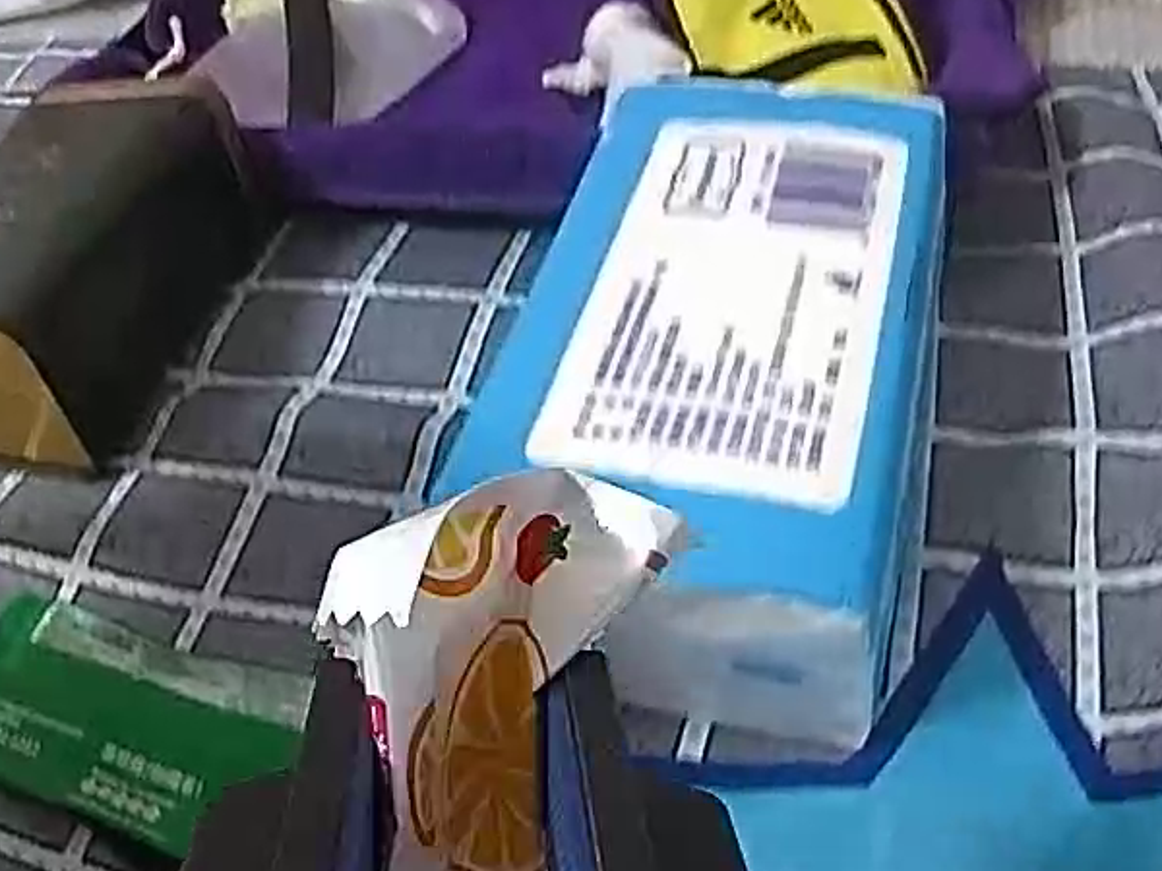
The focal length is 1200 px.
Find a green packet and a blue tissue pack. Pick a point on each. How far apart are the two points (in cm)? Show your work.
Green packet: pixel (78, 711), depth ≈ 27.4 cm
Blue tissue pack: pixel (725, 335), depth ≈ 24.4 cm
Difference in the image plane ≈ 17.4 cm
Depth difference = 27.4 − 24.4 = 3.0 cm
Total distance = √(difference in the image plane² + depth difference²) = √(17.4² + 3.0²) = 17.7 cm
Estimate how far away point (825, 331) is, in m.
0.239
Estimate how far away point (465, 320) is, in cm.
35.1
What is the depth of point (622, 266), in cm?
26.7
